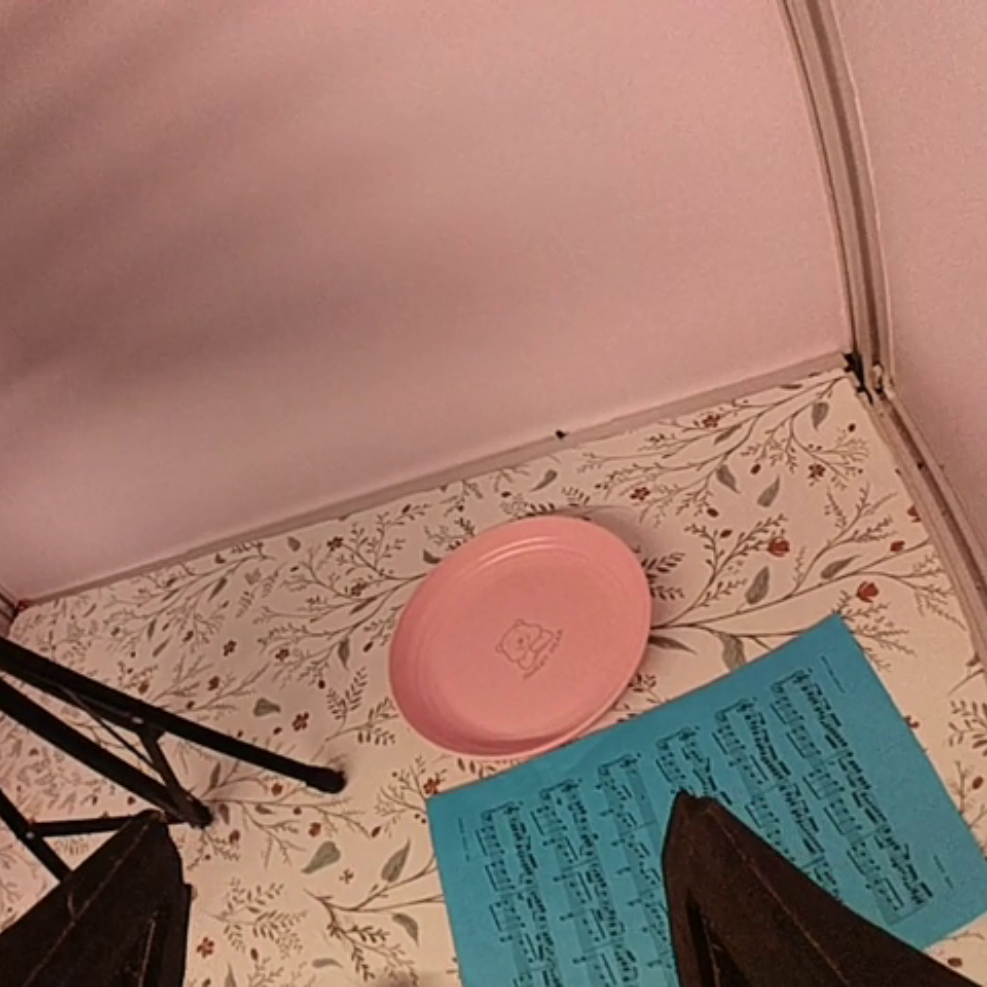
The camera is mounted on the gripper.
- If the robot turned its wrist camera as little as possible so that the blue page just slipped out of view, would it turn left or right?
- Left
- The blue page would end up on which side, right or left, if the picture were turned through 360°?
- Right
